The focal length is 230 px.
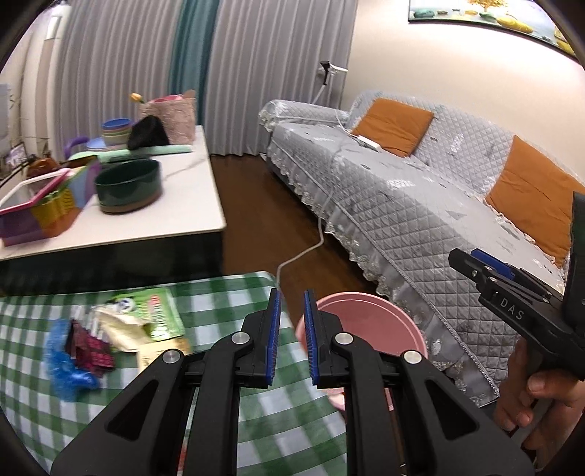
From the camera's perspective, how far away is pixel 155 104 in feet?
1.882

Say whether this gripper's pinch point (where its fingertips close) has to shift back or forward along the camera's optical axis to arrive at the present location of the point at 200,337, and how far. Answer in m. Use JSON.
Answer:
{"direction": "forward", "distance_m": 0.141}

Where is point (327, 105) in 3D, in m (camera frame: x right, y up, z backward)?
(0.352, 1.335, -1.964)

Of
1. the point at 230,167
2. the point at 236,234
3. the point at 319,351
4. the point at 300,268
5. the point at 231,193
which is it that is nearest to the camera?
the point at 319,351

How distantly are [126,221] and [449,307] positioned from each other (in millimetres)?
748

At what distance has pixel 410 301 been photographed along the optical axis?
2.020 feet

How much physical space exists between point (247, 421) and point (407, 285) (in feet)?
1.951

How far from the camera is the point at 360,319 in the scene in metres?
0.454

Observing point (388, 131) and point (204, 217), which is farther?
point (388, 131)

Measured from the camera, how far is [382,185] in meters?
0.680

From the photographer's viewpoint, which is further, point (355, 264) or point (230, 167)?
point (230, 167)

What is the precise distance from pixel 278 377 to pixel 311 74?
2390 millimetres

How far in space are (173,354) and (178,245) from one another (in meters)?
0.274

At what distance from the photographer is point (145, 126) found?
20.59 inches

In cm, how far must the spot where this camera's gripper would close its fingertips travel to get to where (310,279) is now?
74.2

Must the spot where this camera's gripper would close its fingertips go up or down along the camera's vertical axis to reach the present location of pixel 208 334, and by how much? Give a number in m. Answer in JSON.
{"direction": "down", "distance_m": 0.098}

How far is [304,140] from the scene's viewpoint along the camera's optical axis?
111.4 cm

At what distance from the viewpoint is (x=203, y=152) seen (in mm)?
644

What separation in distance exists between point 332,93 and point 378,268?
198.9cm

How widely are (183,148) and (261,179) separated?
3.388ft

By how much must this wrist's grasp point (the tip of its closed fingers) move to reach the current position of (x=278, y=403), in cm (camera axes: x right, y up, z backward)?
(-1.6, -16.0, -8.5)

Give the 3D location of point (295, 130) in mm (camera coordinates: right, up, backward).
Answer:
(18, 657, -1261)

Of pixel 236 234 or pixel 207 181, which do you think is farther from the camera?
pixel 236 234

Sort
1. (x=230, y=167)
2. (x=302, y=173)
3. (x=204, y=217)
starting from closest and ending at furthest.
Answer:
(x=204, y=217) < (x=302, y=173) < (x=230, y=167)

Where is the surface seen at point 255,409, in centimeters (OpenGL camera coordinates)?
(-4.3, -19.8, -20.5)

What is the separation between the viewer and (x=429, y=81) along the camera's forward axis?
1052 mm

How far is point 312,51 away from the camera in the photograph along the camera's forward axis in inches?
64.82
